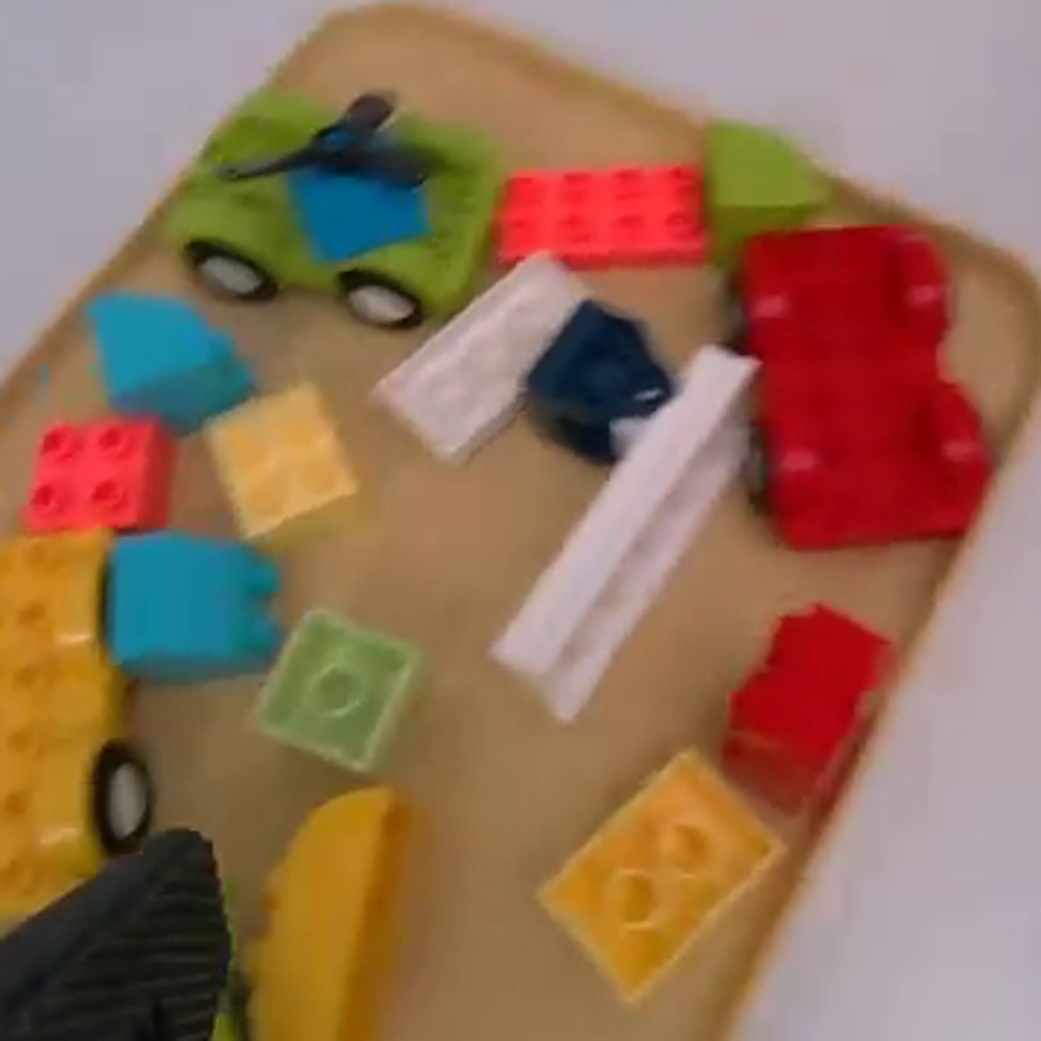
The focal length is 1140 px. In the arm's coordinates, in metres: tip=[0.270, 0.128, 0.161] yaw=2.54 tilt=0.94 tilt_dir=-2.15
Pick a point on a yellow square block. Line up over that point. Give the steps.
Yellow square block: pixel (666, 873)
Spot straight below the gripper: (672, 1002)
Offset right in the picture: about -0.001 m
Offset up in the picture: about 0.026 m
Picture right, in the arm's axes = (cos(yaw), sin(yaw)) = (cos(2.54), sin(2.54)) = (-0.824, 0.566)
Picture up, in the arm's axes = (-sin(yaw), cos(yaw)) = (-0.566, -0.824)
Move = offset right * picture right + offset up * picture up = -0.001 * (-0.824, 0.566) + 0.026 * (-0.566, -0.824) = (-0.014, -0.022) m
Goal = tip + move = (0.270, 0.128) + (-0.014, -0.022) = (0.256, 0.106) m
Length of the move = sqrt((-0.014)^2 + (-0.022)^2) = 0.026 m
Lined up to begin with (within 0.02 m)? 0.026 >= 0.02, so no
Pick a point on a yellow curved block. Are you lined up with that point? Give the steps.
Yellow curved block: pixel (333, 934)
Spot straight below the gripper: (672, 1002)
Offset right in the picture: about -0.074 m
Offset up in the picture: about 0.012 m
Picture right, in the arm's axes = (cos(yaw), sin(yaw)) = (cos(2.54), sin(2.54)) = (-0.824, 0.566)
Picture up, in the arm's axes = (-sin(yaw), cos(yaw)) = (-0.566, -0.824)
Move = offset right * picture right + offset up * picture up = -0.074 * (-0.824, 0.566) + 0.012 * (-0.566, -0.824) = (0.054, -0.052) m
Goal = tip + move = (0.270, 0.128) + (0.054, -0.052) = (0.324, 0.076) m
Length of the move = sqrt(0.054^2 + (-0.052)^2) = 0.075 m
Lined up (within 0.02 m)? 0.075 >= 0.02, so no
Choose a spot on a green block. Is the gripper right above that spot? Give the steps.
Green block: pixel (342, 692)
Spot straight below the gripper: (672, 1002)
Offset right in the picture: about -0.081 m
Offset up in the picture: about 0.070 m
Picture right, in the arm's axes = (cos(yaw), sin(yaw)) = (cos(2.54), sin(2.54)) = (-0.824, 0.566)
Picture up, in the arm's axes = (-sin(yaw), cos(yaw)) = (-0.566, -0.824)
Move = offset right * picture right + offset up * picture up = -0.081 * (-0.824, 0.566) + 0.070 * (-0.566, -0.824) = (0.027, -0.104) m
Goal = tip + move = (0.270, 0.128) + (0.027, -0.104) = (0.297, 0.024) m
Length of the move = sqrt(0.027^2 + (-0.104)^2) = 0.107 m
Lined up (within 0.02 m)? 0.107 >= 0.02, so no
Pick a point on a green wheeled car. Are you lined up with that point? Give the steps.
Green wheeled car: pixel (444, 260)
Spot straight below the gripper: (672, 1002)
Offset right in the picture: about -0.062 m
Offset up in the picture: about 0.198 m
Picture right, in the arm's axes = (cos(yaw), sin(yaw)) = (cos(2.54), sin(2.54)) = (-0.824, 0.566)
Picture up, in the arm's axes = (-sin(yaw), cos(yaw)) = (-0.566, -0.824)
Move = offset right * picture right + offset up * picture up = -0.062 * (-0.824, 0.566) + 0.198 * (-0.566, -0.824) = (-0.061, -0.198) m
Goal = tip + move = (0.270, 0.128) + (-0.061, -0.198) = (0.209, -0.070) m
Length of the move = sqrt((-0.061)^2 + (-0.198)^2) = 0.207 m
Lined up (within 0.02 m)? 0.207 >= 0.02, so no
